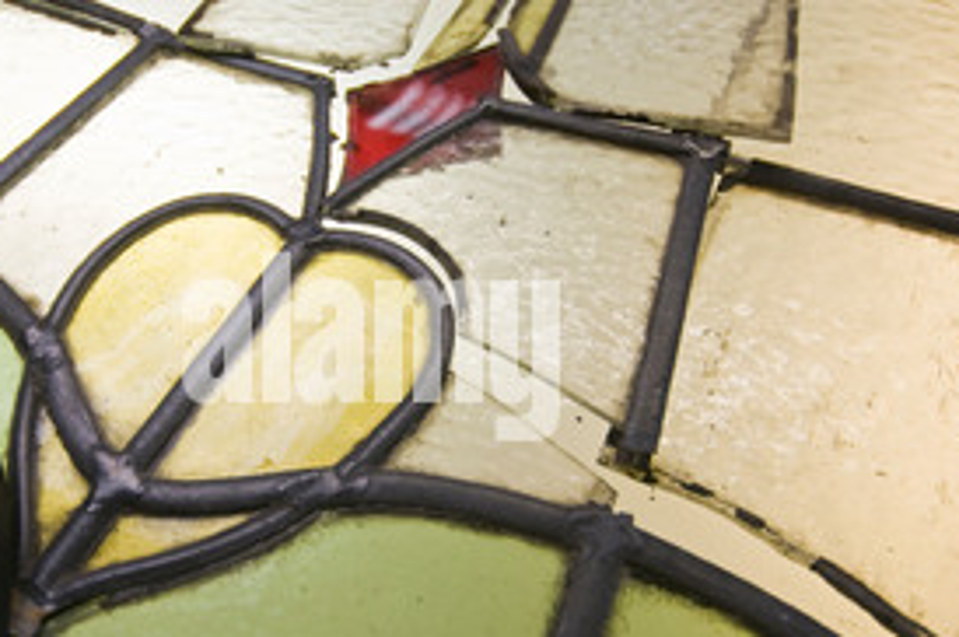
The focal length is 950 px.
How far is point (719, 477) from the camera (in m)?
0.257
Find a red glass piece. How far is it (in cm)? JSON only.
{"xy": [418, 106], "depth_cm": 34.8}
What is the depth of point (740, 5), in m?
0.382
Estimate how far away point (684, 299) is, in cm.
28.7
